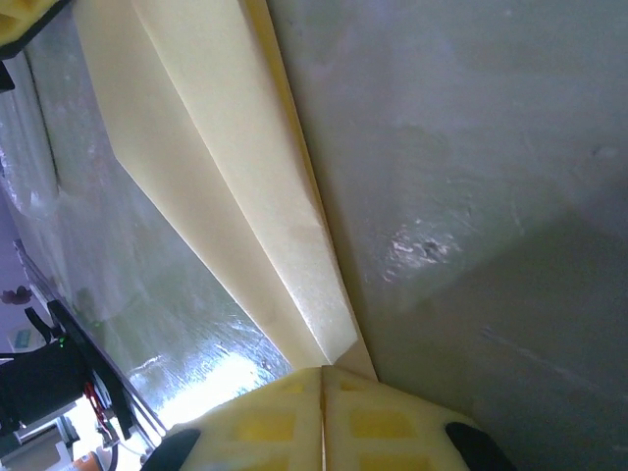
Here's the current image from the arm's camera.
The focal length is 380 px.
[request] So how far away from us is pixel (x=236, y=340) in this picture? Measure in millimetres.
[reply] About 126 mm from the camera.
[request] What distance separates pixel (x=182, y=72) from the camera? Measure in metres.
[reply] It's roughly 0.099 m from the lens.
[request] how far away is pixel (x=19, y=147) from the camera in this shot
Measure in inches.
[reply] Approximately 8.3 in.
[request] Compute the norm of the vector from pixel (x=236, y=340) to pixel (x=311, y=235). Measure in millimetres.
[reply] About 61 mm.
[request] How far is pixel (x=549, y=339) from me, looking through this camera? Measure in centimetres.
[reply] About 5.3 cm from the camera.
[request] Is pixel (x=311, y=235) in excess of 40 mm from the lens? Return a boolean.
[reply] True
